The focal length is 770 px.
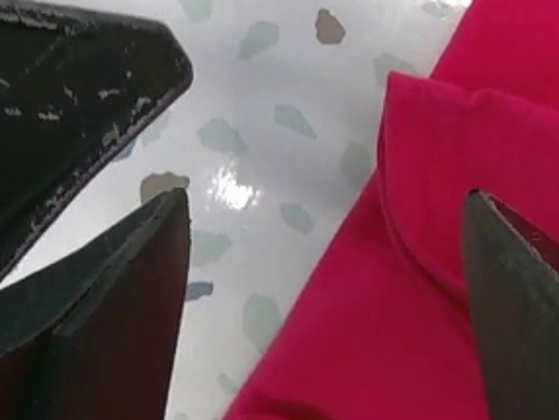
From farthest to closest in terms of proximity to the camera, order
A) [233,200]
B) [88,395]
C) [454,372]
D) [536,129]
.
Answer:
[233,200], [454,372], [536,129], [88,395]

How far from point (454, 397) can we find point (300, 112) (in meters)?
0.090

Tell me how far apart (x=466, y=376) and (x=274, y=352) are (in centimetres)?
5.7

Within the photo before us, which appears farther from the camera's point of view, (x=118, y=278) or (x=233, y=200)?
(x=233, y=200)

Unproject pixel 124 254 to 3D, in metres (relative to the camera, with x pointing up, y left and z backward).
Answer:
(-0.006, 0.022, -0.112)

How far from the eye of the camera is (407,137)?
7.73 inches

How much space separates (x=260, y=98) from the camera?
0.230m

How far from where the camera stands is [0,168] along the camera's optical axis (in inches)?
4.54

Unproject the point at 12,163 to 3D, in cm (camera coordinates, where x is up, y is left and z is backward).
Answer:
(0.7, 3.9, -11.6)

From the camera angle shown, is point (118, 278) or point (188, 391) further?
point (188, 391)

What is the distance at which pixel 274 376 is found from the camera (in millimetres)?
233

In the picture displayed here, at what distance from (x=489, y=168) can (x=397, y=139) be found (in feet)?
0.081

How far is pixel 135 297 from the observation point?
0.112 m

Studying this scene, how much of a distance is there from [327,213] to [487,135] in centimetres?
5.7

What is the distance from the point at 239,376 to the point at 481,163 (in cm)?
10.5

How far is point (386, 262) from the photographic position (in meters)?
0.213

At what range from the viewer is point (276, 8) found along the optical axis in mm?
224

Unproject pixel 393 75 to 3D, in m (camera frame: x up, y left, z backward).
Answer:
(0.035, -0.030, -0.196)

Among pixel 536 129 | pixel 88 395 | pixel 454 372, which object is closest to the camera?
pixel 88 395

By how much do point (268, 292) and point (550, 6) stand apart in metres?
0.116

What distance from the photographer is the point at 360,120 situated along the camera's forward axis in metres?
0.218

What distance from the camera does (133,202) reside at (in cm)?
25.5

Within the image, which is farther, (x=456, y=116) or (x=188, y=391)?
(x=188, y=391)
